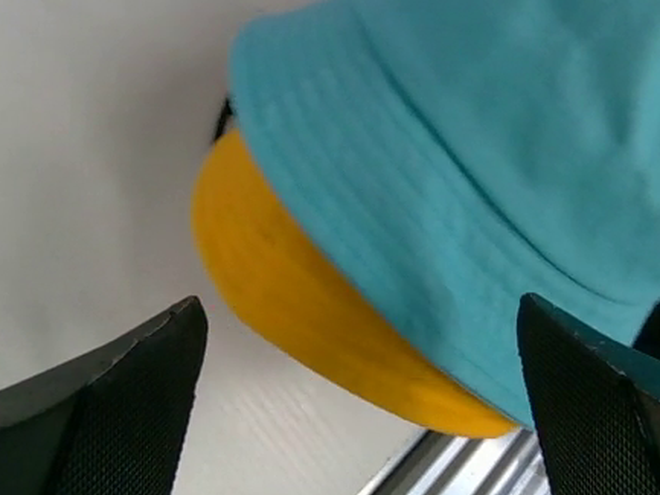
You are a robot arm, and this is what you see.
greater camera distance (the yellow hat located at (x=316, y=308), the surface at (x=156, y=387)): yellow hat located at (x=316, y=308)
the surface at (x=470, y=242) distance from viewpoint (centimetres): 17
depth of the surface at (x=511, y=424) (centimetres): 19
